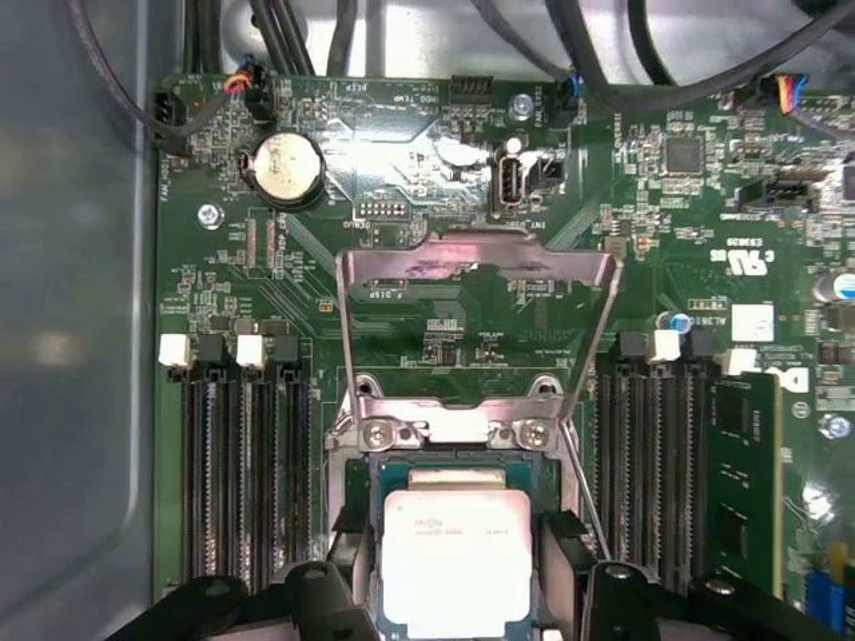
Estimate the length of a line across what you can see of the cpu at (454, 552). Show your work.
Physical span ≈ 4.2 cm
Opposite edges: (380, 552), (531, 552)
Span in pixels = 531 - 380 = 151 px
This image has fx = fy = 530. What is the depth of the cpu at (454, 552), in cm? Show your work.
Distance = focal length · physical span / span in pixels = 530 · 4.2 / 151 = 14.7 cm
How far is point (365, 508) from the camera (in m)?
0.15
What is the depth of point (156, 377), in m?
0.16
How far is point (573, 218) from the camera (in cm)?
16.6
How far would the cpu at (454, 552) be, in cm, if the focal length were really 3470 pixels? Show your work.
Distance = focal length · physical span / span in pixels = 3470 · 4.2 / 151 = 96.5 cm
